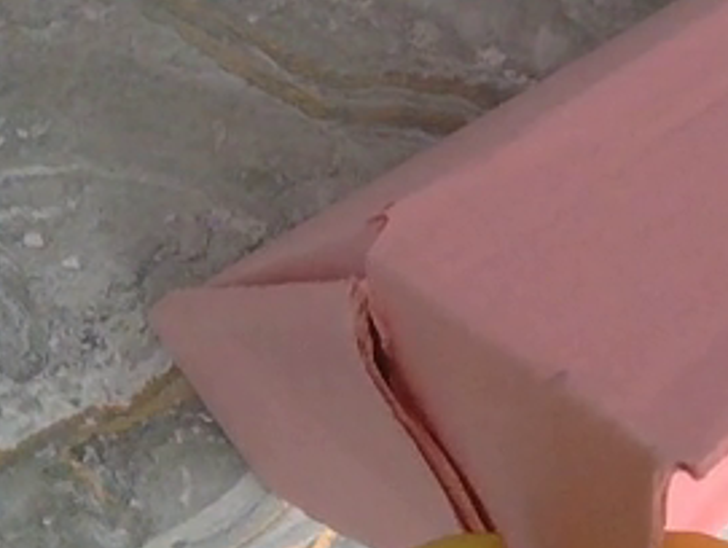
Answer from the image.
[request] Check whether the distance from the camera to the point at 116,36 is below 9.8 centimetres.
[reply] No
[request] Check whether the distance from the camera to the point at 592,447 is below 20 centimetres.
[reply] Yes
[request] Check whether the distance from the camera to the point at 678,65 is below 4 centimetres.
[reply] No
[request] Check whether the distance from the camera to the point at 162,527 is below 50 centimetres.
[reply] Yes
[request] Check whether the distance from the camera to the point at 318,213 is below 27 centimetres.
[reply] Yes
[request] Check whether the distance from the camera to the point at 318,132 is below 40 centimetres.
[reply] Yes
